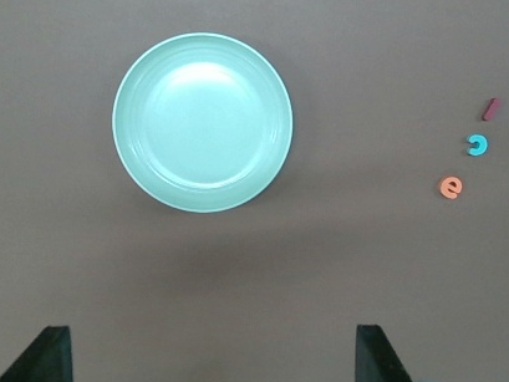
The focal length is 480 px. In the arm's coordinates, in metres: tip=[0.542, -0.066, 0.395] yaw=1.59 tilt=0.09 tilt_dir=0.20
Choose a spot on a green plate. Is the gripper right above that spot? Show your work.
Green plate: at (203, 123)
Going straight down, the gripper lands at: (230, 147)
Offset right in the image ≈ -0.030 m
Offset up in the image ≈ 0.028 m
Image right, in the arm's axes = (cos(yaw), sin(yaw)) = (cos(1.59), sin(1.59)) = (-0.019, 1.000)
Image up, in the arm's axes = (-sin(yaw), cos(yaw)) = (-1.000, -0.019)
Move = offset right · image right + offset up · image up = -0.030 · (-0.019, 1.000) + 0.028 · (-1.000, -0.019) = (-0.027, -0.031) m
Goal = tip + move = (0.542, -0.066) + (-0.027, -0.031) = (0.515, -0.097) m
Length of the move = √((-0.027)² + (-0.031)²) = 0.041 m
Lined up (within 0.02 m)? 0.041 ≥ 0.02, so no
